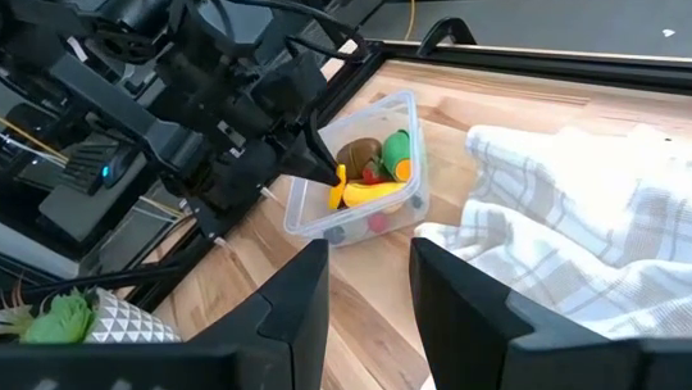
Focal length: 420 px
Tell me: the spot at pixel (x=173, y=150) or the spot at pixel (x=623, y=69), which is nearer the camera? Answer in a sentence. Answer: Out of the spot at pixel (x=173, y=150) and the spot at pixel (x=623, y=69), closest to the camera is the spot at pixel (x=623, y=69).
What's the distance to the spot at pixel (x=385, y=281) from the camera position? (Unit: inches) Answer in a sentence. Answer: The depth at the spot at pixel (x=385, y=281) is 16.8 in.
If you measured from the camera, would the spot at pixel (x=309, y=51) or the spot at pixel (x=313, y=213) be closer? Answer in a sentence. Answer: Between the spot at pixel (x=309, y=51) and the spot at pixel (x=313, y=213), the one more in the foreground is the spot at pixel (x=309, y=51).
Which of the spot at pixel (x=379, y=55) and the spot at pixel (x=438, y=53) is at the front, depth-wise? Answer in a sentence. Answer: For the spot at pixel (x=379, y=55) versus the spot at pixel (x=438, y=53), closer to the camera is the spot at pixel (x=438, y=53).
